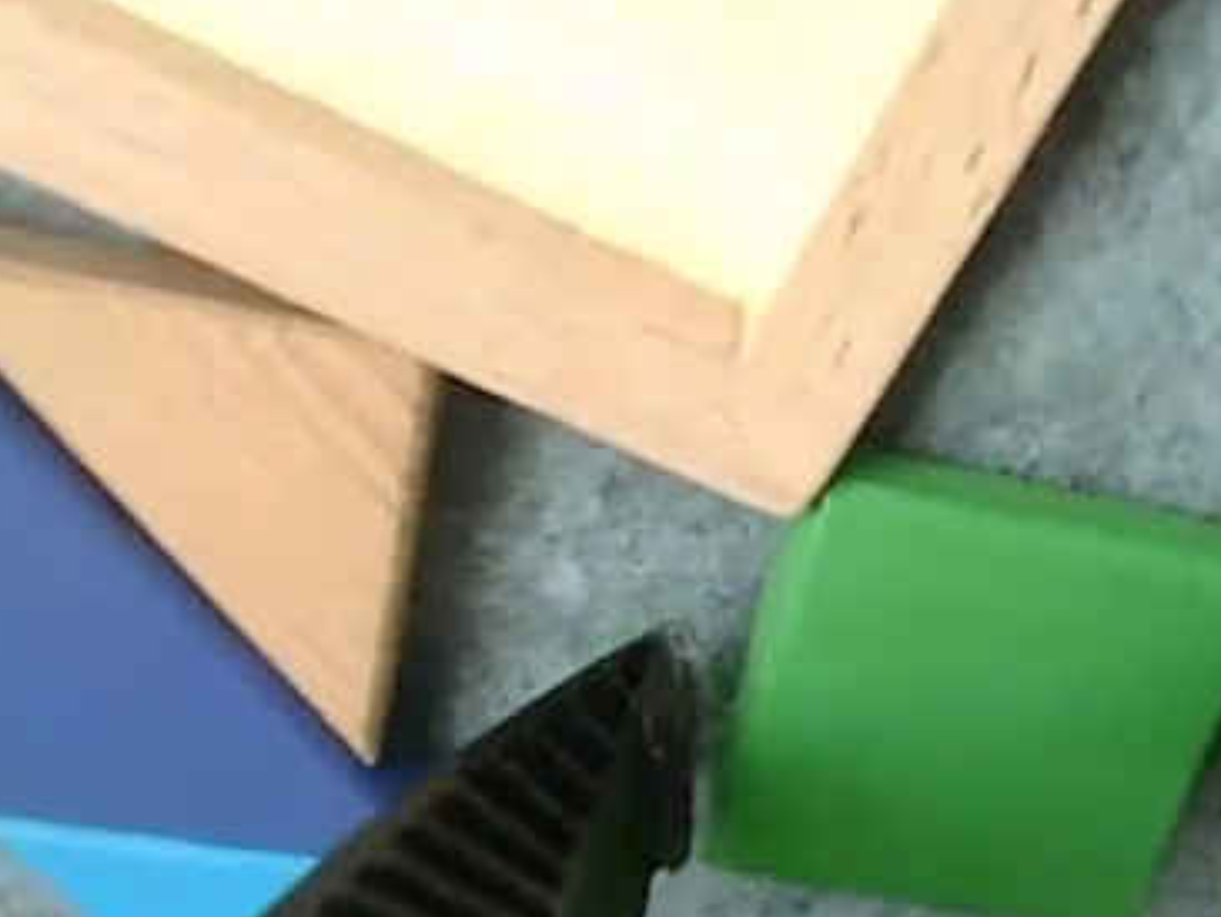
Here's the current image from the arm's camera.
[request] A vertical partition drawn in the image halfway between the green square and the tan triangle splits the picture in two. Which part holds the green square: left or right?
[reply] Right
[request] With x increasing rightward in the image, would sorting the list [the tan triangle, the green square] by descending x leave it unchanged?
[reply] No
